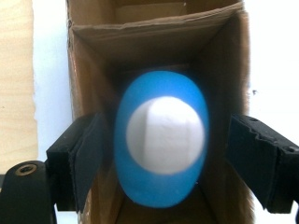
Roughly how far is the spot at pixel (277, 89) from the spot at pixel (167, 39) in the actual scene? Answer: 207 millimetres
Roughly how far is the spot at pixel (174, 46) from the spot at pixel (297, 121) in the actual scene? Answer: 220 millimetres
Roughly how far is the spot at pixel (33, 61) from the spot at pixel (3, 90) in the actual scene? Answer: 68 millimetres
How far is the spot at pixel (277, 89) from where the picture was taken? Answer: Maybe 272 millimetres.
How far from the camera would you say the spot at pixel (167, 39) is? Answer: The depth is 139 millimetres.
Can you tell how far the spot at pixel (33, 61) is from the camera? Answer: Roughly 296 millimetres from the viewpoint.
